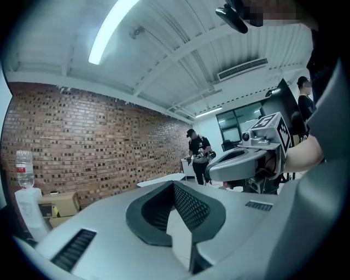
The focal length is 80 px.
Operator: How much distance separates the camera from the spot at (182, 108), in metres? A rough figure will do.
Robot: 3.01 metres.
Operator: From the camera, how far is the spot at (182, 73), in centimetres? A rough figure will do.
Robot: 171 centimetres.
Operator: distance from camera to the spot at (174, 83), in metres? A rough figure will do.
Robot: 2.06 metres.
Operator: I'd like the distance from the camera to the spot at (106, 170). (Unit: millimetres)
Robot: 1128 millimetres.
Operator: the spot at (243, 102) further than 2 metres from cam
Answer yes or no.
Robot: Yes.
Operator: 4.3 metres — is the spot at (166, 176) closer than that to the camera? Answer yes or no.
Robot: Yes.
